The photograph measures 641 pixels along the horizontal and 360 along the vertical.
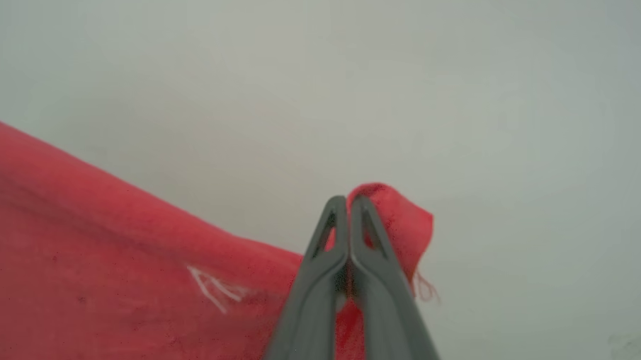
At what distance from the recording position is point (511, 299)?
41.3cm

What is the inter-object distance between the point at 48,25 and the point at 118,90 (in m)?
0.120

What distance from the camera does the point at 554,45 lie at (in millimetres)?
307

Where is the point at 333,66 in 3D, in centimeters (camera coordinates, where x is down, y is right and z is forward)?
(-12.0, 1.5, 36.7)

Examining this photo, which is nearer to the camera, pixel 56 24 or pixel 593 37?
pixel 593 37

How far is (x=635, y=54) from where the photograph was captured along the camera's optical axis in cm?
28.8

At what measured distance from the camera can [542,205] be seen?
35.6 centimetres

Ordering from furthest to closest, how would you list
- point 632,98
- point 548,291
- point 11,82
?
point 11,82, point 548,291, point 632,98

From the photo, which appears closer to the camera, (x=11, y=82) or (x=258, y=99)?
(x=258, y=99)

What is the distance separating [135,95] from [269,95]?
0.596 feet

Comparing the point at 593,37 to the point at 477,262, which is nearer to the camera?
the point at 593,37

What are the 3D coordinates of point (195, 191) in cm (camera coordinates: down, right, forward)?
(1.5, -16.8, 48.0)

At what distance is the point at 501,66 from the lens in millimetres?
322

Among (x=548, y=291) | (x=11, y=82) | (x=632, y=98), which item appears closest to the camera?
(x=632, y=98)

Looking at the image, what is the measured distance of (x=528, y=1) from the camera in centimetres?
31.0

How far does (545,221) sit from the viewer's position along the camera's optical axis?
1.189ft

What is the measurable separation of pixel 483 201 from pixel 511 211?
32 mm

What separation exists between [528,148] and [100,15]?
508mm

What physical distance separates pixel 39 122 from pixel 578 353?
0.809m

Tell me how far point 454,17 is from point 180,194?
0.402m

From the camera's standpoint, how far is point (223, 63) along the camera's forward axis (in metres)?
0.401

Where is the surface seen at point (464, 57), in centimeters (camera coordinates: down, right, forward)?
(-12.0, 14.0, 33.0)

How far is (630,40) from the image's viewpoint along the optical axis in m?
0.289
